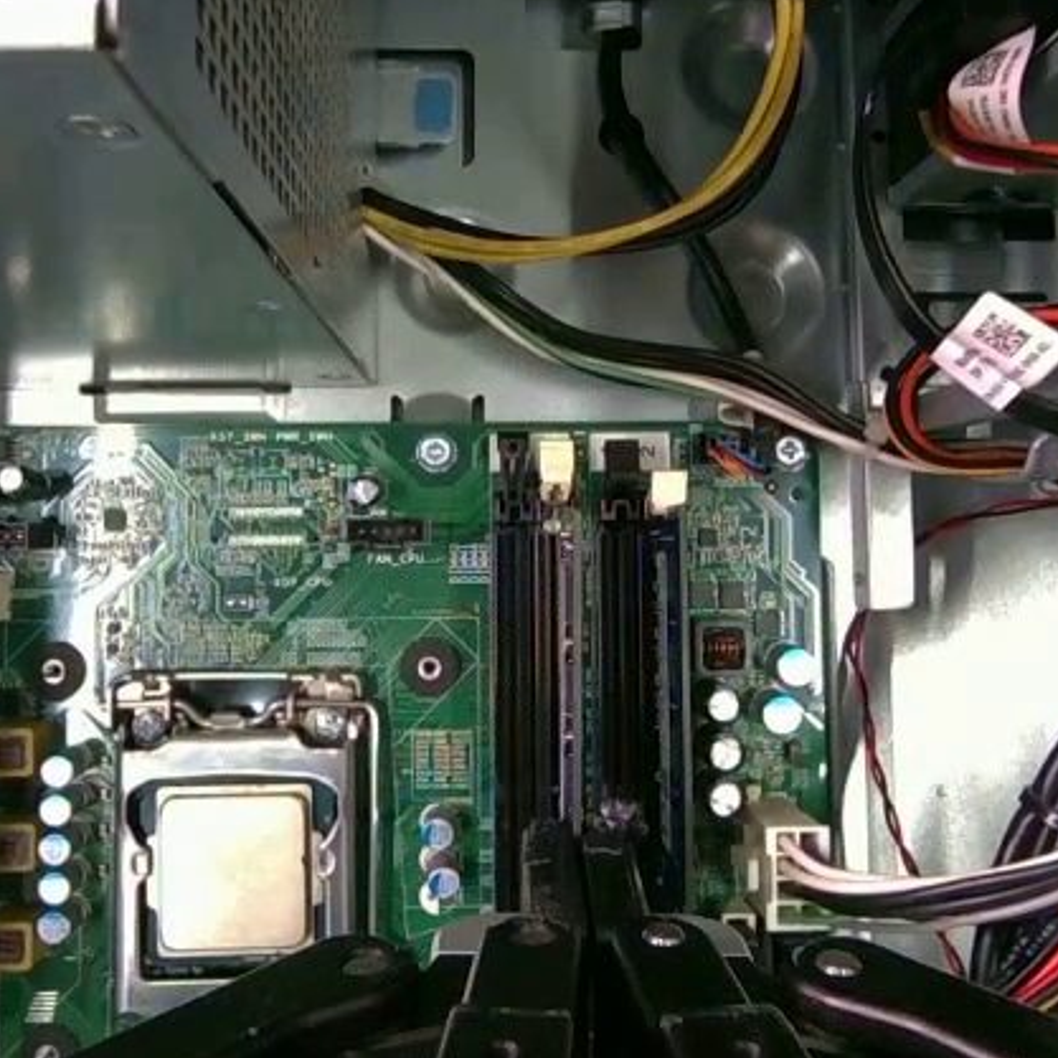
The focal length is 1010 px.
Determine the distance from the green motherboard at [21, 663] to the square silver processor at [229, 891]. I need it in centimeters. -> My estimate is 6.2 cm.
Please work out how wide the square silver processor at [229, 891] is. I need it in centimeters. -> Looks like 3.1 cm.
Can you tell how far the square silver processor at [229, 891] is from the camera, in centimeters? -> Approximately 19.5 cm.
